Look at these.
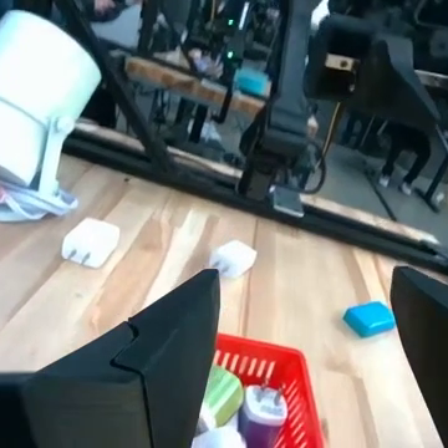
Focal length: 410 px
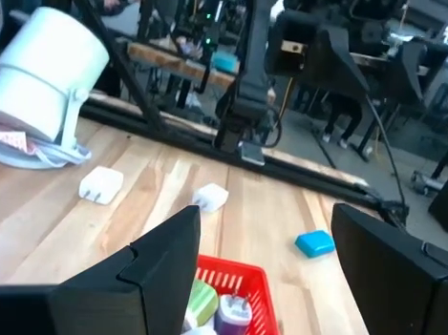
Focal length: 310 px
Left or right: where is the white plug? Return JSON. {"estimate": "left"}
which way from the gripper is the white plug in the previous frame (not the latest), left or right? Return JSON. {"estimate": "left"}
